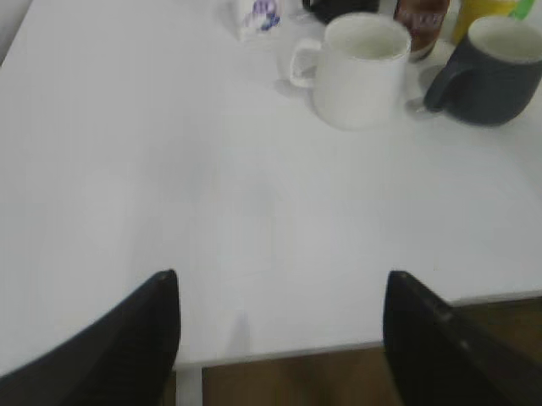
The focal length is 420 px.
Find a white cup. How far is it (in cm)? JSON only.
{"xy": [360, 69], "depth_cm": 37.9}
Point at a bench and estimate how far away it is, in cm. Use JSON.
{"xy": [170, 194], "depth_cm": 38.2}
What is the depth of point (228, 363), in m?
0.29
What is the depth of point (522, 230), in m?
0.36
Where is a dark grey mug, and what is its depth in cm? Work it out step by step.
Location: (495, 71)
Endpoints: (454, 50), (529, 100)
Size in pixels = √((529 − 454)² + (100 − 50)²) = 90 px
Physical size ≈ 9.0 cm
Distance = focal length × physical size ÷ size in pixels = 420 × 9.0 ÷ 90 = 42.0 cm
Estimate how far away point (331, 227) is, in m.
0.36
